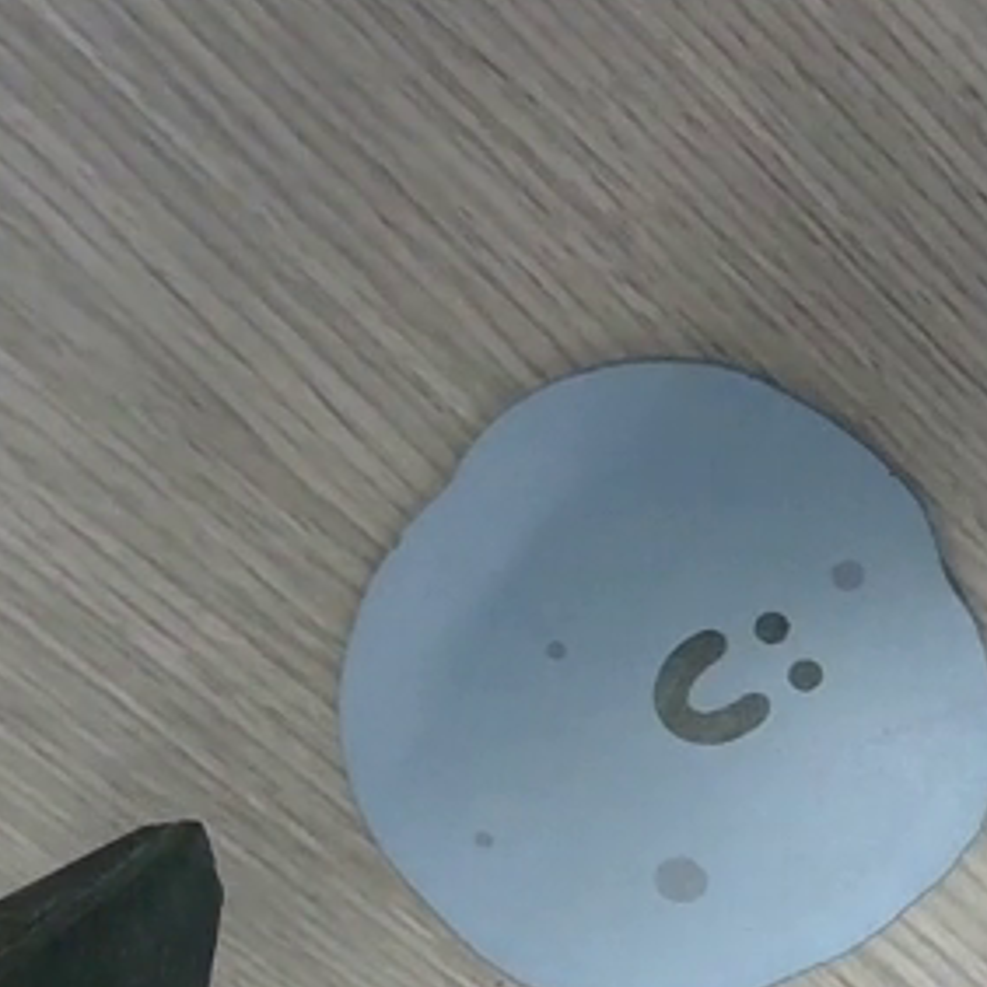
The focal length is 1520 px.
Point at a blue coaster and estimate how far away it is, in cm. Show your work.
Location: (663, 673)
Edge pixels: (453, 481), (891, 919)
Size in pixels = √((891 - 453)² + (919 - 481)²) = 619 px
Real size ≈ 8.0 cm
Distance from the camera = focal length · real size / size in pixels = 1520 · 8.0 / 619 = 19.6 cm
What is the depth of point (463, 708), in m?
0.194
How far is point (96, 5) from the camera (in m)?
0.164
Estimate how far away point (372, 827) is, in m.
0.203
